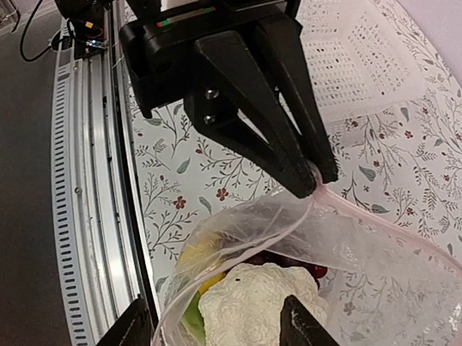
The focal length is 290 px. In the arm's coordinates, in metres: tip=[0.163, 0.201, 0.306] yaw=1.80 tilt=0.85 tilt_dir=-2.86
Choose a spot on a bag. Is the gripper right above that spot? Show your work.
Bag: pixel (404, 310)
Going straight down, the gripper lands at: (228, 287)
Error right in the image ~ 0.259 m
Error up in the image ~ -0.069 m
Image right, in the arm's axes = (cos(yaw), sin(yaw)) = (cos(1.80), sin(1.80)) = (-0.227, 0.974)
Image up, in the arm's axes = (-sin(yaw), cos(yaw)) = (-0.974, -0.227)
Move = error right * image right + error up * image up = 0.259 * (-0.227, 0.974) + (-0.069) * (-0.974, -0.227) = (0.008, 0.268) m
Goal = tip + move = (0.163, 0.201) + (0.008, 0.268) = (0.171, 0.469) m
Distance to move = sqrt(0.008**2 + 0.268**2) = 0.268 m
Lined up (within 0.02 m)? 0.268 >= 0.02, so no
